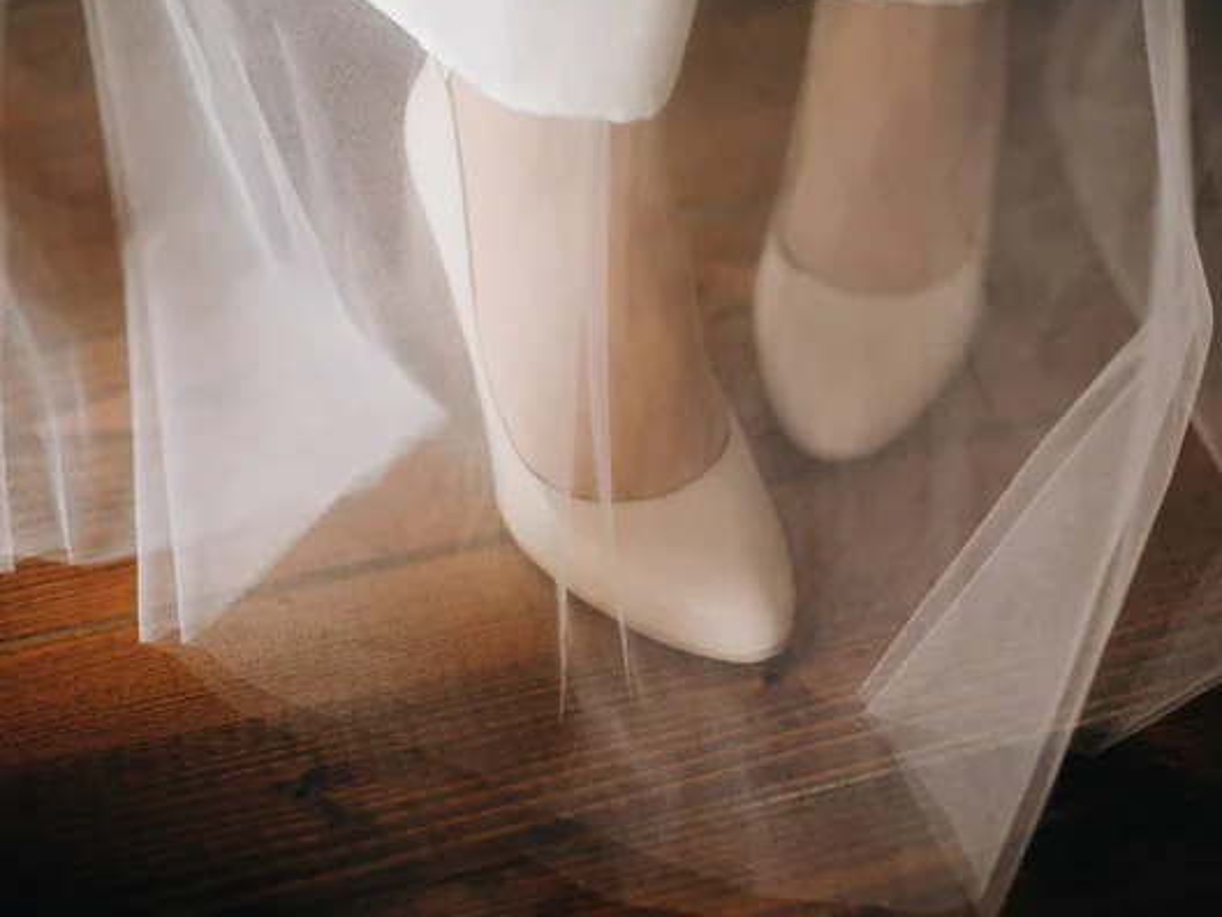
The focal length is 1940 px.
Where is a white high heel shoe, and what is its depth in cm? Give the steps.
Location: (665, 538)
Edge pixels: (406, 121), (744, 658)
Span in the image = sqrt((744 - 406)^2 + (658 - 121)^2) = 635 px
Real span ≈ 21.0 cm
Depth = focal length * real span / span in the image = 1940 * 21.0 / 635 = 64.2 cm
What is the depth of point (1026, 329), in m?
0.627
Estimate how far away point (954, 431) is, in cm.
62.9
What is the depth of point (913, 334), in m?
0.634
